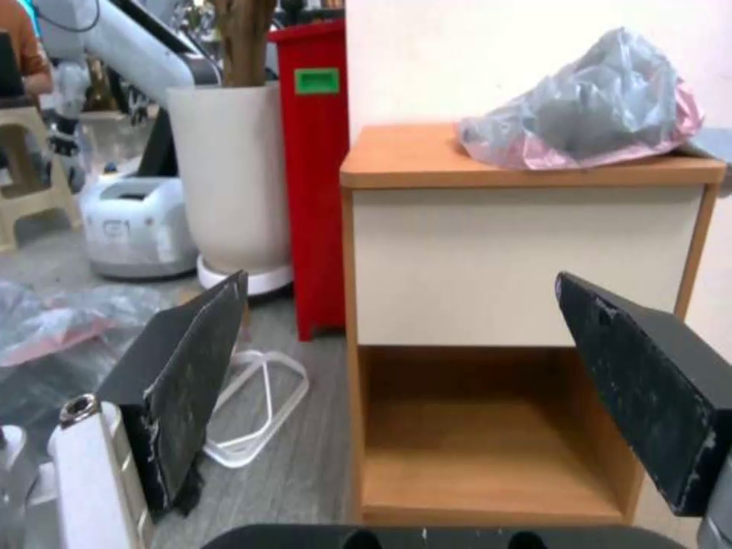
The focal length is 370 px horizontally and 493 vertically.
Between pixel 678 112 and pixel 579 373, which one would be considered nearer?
pixel 678 112

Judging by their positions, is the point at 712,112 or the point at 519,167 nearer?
the point at 519,167

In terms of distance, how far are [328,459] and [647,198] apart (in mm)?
573

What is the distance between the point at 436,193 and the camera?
385mm

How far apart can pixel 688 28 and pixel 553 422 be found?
0.53m

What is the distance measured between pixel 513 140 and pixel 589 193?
0.290 feet

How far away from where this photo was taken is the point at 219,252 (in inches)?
41.62

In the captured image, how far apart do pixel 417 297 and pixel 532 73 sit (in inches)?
16.53

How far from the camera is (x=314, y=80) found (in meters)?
0.81

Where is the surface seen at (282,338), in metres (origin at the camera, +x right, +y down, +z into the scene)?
(-0.222, 0.133, 1.000)

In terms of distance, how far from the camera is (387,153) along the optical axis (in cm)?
45.2

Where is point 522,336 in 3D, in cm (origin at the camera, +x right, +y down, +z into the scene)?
(18.2, 5.6, 43.3)

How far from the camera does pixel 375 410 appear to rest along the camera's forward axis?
0.69 metres

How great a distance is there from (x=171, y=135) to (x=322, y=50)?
87.4cm

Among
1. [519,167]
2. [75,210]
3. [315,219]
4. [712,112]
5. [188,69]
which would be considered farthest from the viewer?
[75,210]

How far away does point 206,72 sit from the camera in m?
1.33

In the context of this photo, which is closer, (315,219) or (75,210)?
(315,219)

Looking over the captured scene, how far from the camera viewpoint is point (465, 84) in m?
0.66

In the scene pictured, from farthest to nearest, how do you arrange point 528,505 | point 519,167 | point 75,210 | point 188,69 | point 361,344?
1. point 75,210
2. point 188,69
3. point 528,505
4. point 361,344
5. point 519,167

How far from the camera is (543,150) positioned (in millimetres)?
367

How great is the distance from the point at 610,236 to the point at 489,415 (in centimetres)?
36.1

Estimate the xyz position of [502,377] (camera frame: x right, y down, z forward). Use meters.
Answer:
(0.275, 0.159, 0.751)

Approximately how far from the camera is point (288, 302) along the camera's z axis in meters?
1.14
